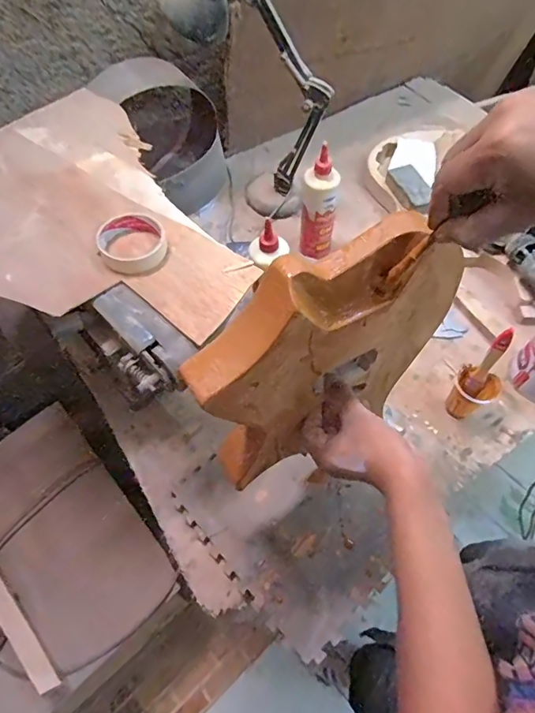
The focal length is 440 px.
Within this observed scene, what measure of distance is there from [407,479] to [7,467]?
45.49 inches

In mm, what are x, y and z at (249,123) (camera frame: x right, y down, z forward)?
(-41, -544, 1024)

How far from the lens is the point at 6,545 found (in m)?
1.003

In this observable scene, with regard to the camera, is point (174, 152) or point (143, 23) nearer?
point (143, 23)

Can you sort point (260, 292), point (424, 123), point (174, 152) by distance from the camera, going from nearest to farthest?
1. point (260, 292)
2. point (174, 152)
3. point (424, 123)

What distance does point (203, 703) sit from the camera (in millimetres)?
1121

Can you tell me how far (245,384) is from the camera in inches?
14.21

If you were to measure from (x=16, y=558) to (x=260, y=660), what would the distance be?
2.260 feet

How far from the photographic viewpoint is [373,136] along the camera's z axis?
3.664 feet

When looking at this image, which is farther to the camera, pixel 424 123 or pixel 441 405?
pixel 424 123

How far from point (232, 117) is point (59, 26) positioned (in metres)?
0.374

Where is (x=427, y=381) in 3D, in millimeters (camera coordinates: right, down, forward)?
(281, 44, 773)

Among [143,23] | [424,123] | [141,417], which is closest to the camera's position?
[141,417]

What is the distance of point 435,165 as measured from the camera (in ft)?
3.228

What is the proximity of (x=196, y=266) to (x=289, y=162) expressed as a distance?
1.578 ft

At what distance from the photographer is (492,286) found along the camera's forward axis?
87.2 centimetres

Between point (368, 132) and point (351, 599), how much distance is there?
104.7cm

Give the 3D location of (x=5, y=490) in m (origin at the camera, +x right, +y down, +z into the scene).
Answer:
(-0.665, 0.342, 1.117)

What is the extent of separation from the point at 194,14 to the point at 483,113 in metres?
0.783

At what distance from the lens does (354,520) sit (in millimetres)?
647

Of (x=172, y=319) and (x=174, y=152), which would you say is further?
(x=174, y=152)

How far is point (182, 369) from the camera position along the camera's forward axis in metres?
0.365

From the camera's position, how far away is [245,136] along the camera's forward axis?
3.423ft
